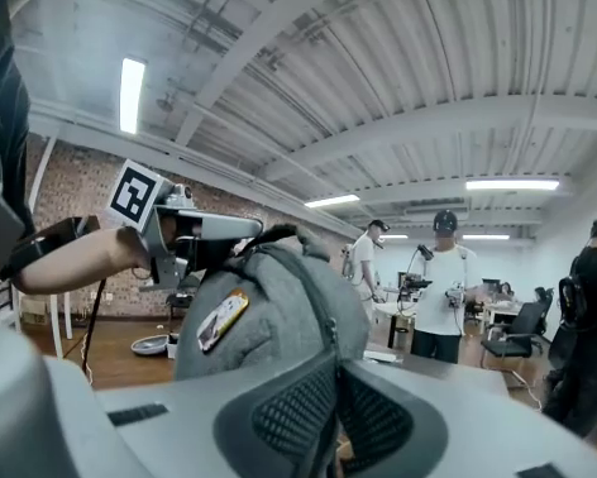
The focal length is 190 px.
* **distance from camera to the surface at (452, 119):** 139 centimetres
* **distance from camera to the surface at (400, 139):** 189 centimetres
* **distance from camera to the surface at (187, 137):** 249 centimetres
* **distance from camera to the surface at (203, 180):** 339 centimetres
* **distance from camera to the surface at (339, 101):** 193 centimetres
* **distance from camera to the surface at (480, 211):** 330 centimetres
